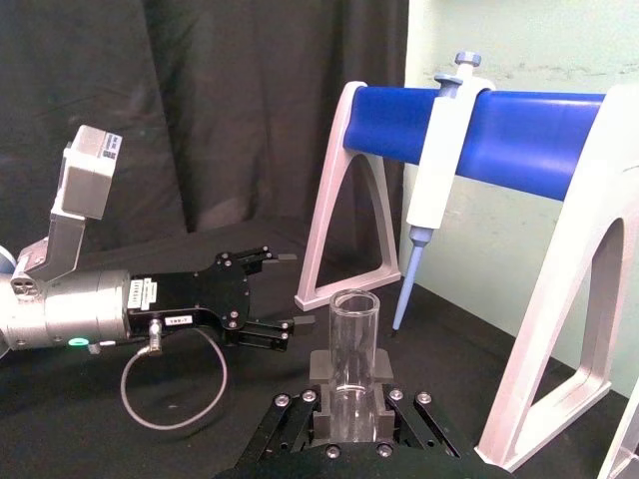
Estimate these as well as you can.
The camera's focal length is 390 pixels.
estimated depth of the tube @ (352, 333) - 140 millimeters
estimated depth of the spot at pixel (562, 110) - 257 millimeters
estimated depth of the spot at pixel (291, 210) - 851 millimeters
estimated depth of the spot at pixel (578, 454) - 320 millimeters
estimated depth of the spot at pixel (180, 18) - 629 millimeters
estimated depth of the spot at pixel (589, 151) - 237 millimeters
